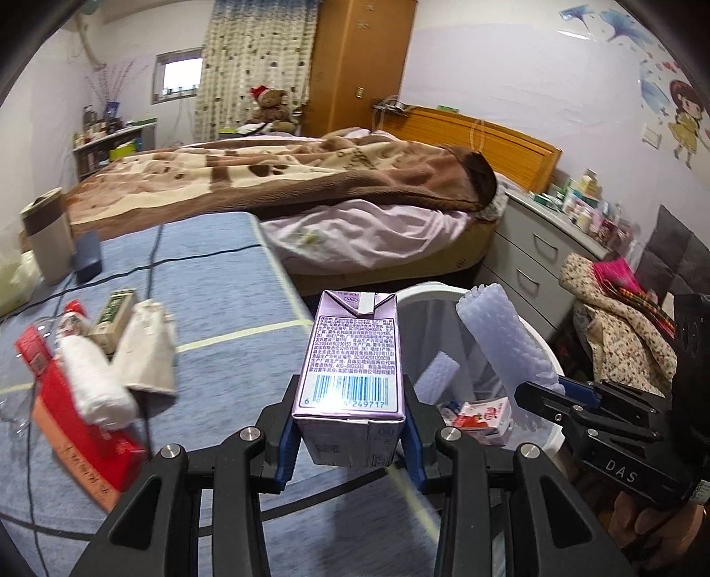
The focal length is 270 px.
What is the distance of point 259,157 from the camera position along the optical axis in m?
0.87

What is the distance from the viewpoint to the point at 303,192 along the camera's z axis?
570 millimetres

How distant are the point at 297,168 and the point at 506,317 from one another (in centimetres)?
89.8

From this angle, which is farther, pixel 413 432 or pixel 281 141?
pixel 281 141

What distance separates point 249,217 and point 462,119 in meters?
1.44

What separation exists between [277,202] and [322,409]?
55.1 cm

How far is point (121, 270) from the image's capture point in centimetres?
26.9

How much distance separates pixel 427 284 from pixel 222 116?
2627 millimetres

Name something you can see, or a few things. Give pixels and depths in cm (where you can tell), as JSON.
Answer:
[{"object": "blue table", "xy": [213, 275], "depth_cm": 29.0}, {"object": "bed", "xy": [311, 186], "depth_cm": 57.9}, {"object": "white roll", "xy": [98, 381]}, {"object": "small green box", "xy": [113, 310]}, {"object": "purple drink carton", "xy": [353, 359], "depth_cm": 10.0}, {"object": "beige canister", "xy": [47, 239]}]

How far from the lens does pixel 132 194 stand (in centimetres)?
58.9

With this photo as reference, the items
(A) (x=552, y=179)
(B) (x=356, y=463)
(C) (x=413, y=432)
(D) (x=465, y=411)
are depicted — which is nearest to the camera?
(C) (x=413, y=432)

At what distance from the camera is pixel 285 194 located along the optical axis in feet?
1.80

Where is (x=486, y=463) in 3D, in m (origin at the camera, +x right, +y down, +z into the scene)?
(0.040, 0.046, 0.066)

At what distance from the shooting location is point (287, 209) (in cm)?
56.9

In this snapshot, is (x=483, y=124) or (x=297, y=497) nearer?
(x=297, y=497)

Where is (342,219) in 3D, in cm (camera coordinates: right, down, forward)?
(-2.2, -21.8, 62.3)

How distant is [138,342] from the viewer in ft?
0.55

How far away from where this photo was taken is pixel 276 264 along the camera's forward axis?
326 millimetres
